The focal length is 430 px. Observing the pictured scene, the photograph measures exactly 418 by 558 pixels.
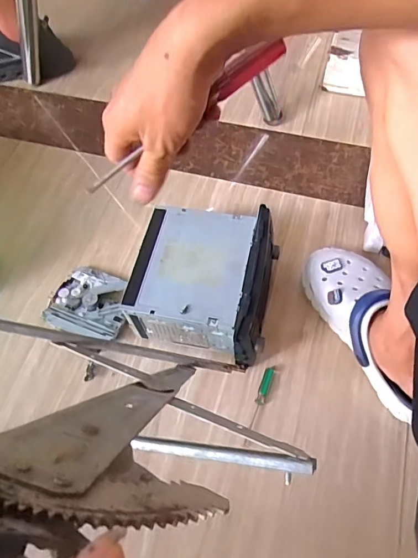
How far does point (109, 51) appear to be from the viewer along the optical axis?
985mm

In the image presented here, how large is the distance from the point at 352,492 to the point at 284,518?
0.09 meters

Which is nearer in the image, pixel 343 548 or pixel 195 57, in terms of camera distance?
pixel 195 57

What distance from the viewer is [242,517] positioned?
0.53 metres

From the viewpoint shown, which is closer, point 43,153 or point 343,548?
point 343,548

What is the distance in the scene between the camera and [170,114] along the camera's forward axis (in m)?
0.30

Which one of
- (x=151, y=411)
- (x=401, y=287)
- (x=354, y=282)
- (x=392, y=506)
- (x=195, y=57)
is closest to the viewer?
(x=195, y=57)

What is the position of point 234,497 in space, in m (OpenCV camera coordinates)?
(0.031, 0.273, 0.538)

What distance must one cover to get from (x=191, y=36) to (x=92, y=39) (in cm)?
83.2

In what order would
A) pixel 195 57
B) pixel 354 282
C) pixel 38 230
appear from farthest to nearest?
pixel 38 230, pixel 354 282, pixel 195 57

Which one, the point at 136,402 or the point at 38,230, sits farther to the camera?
the point at 38,230

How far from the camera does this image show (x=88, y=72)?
3.001ft

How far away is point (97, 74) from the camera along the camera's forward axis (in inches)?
36.15

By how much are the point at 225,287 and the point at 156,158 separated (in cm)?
25.9

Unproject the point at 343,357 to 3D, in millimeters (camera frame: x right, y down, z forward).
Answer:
(195, 114, 623)

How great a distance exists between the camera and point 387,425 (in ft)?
1.90

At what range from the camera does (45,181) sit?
0.79m

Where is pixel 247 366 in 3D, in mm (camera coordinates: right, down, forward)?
(54, 123, 608)

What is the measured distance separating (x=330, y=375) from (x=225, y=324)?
0.18 m

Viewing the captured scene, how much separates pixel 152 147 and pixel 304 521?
0.47m

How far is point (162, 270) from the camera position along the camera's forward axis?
1.887 ft

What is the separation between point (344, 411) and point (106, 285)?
0.39 meters

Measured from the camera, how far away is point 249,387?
597 millimetres
